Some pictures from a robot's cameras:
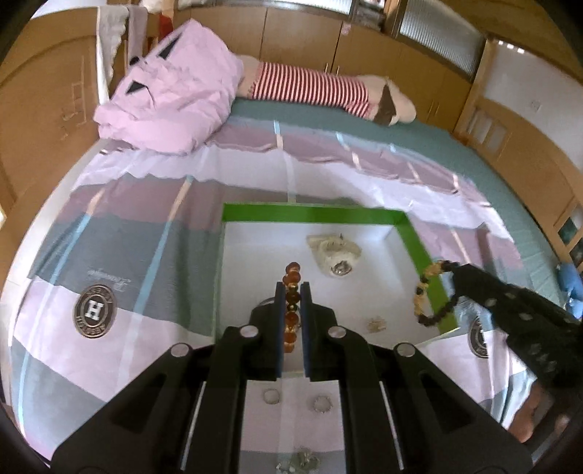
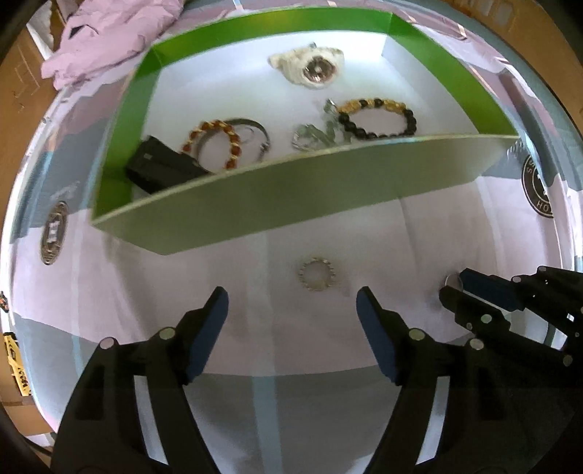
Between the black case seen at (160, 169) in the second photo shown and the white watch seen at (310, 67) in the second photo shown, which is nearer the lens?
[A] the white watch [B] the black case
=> B
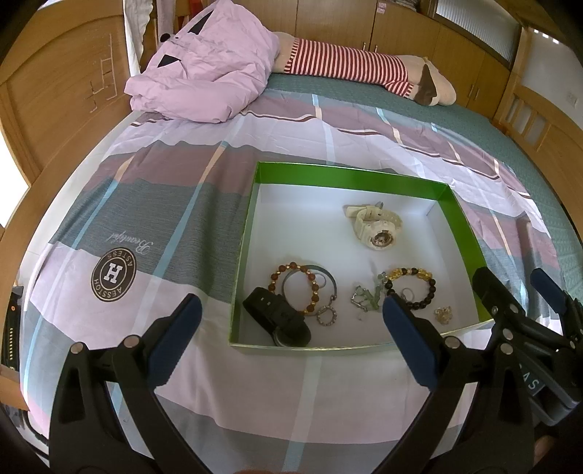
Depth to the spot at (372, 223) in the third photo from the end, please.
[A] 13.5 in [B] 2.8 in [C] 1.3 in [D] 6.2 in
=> A
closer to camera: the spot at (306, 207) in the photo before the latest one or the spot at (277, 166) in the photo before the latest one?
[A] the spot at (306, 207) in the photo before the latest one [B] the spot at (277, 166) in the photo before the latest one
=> B
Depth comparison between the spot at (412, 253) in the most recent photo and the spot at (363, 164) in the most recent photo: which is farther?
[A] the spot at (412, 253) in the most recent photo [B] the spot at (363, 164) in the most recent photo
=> B
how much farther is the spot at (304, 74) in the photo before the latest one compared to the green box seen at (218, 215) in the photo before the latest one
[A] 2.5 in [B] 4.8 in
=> A
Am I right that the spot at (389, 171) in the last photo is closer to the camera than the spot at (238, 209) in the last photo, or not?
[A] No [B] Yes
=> A
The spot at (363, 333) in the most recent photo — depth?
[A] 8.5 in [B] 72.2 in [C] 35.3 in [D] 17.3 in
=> A
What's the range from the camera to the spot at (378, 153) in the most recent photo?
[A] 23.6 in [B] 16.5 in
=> B
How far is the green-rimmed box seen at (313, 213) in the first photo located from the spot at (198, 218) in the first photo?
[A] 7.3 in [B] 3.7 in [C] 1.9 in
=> A
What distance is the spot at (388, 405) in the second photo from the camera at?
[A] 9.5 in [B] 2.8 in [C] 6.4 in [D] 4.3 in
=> D
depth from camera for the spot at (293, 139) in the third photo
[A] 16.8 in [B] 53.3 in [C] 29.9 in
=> A
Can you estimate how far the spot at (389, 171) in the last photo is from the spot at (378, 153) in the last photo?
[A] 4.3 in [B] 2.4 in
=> B
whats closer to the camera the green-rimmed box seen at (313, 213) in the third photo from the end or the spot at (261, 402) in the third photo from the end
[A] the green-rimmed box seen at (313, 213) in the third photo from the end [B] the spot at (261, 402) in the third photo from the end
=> B
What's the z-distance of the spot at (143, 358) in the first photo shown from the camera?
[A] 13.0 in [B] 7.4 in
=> B
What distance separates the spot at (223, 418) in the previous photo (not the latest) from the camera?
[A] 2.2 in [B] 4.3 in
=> B
